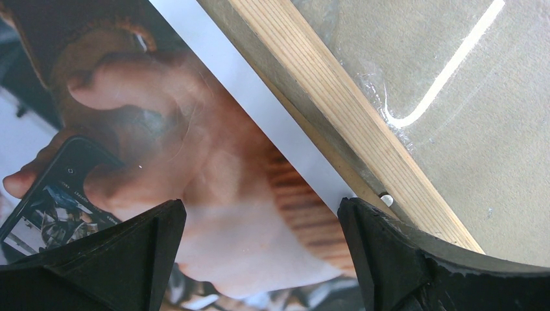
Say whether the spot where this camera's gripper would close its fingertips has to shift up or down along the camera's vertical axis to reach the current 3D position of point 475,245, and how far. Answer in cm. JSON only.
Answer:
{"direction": "down", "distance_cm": 2.5}

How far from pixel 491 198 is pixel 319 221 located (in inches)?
3.81

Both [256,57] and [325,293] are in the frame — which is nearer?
[256,57]

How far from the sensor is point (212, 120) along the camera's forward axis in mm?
143

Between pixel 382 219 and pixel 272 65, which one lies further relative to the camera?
pixel 272 65

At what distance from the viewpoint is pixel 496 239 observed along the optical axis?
162mm

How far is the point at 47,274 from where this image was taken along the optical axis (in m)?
0.06

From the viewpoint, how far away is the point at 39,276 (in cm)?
5.9

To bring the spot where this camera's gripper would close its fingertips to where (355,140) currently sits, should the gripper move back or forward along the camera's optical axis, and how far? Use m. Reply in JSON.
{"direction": "back", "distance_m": 0.023}

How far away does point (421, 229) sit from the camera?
14.0cm

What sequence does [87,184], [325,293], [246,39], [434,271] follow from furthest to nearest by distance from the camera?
[325,293] > [87,184] > [246,39] > [434,271]

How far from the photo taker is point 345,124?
12.3cm

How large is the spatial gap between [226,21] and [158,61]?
38 millimetres

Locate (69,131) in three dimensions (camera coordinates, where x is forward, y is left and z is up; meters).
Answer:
(0.147, 0.112, 0.014)

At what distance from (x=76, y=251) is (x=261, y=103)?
9.5cm

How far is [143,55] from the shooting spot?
0.435 ft

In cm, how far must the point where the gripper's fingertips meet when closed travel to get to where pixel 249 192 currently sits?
1.3

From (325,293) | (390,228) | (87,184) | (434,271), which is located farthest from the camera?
(325,293)

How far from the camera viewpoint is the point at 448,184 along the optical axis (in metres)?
0.15

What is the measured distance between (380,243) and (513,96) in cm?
10.5

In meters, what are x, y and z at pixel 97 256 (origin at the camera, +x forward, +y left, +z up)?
(0.077, 0.051, -0.028)

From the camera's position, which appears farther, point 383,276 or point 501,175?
point 501,175

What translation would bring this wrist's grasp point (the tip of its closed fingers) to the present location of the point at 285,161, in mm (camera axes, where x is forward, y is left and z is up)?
(1, -11, 23)

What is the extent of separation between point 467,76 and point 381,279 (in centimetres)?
10.5

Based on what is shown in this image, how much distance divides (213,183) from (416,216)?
107mm

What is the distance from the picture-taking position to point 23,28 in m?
0.13

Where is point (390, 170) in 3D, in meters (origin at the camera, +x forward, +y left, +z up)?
(0.130, -0.052, -0.006)
